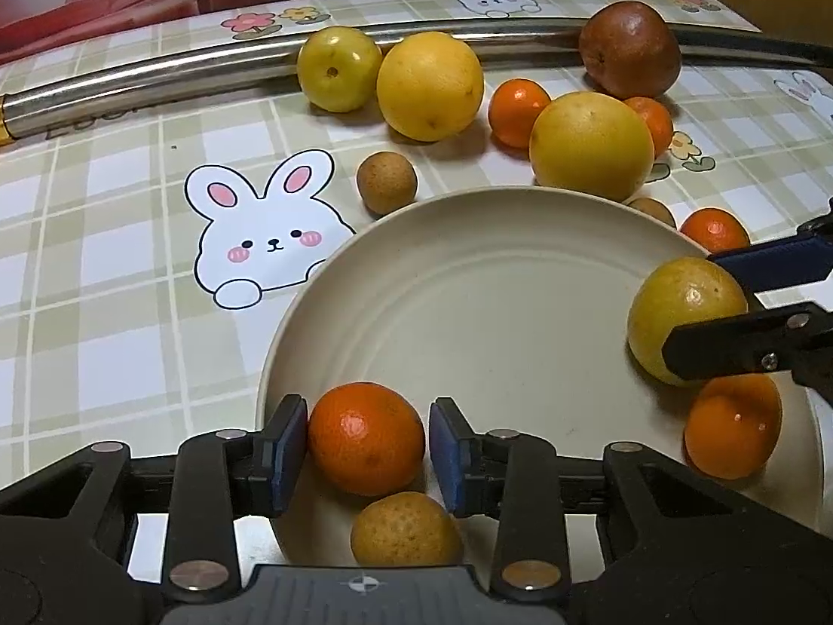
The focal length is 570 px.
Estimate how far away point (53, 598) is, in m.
0.050
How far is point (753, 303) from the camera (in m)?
0.183
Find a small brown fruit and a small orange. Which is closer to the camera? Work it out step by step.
Small brown fruit: at (629, 49), depth ≈ 28.9 cm
Small orange: at (365, 433), depth ≈ 14.0 cm
Compare the depths: 14.0 < 28.9
Closer to the camera: small orange
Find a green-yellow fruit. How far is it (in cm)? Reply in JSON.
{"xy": [684, 291], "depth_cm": 17.1}
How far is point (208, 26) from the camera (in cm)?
39.2
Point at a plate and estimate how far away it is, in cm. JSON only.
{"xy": [491, 298], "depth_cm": 21.3}
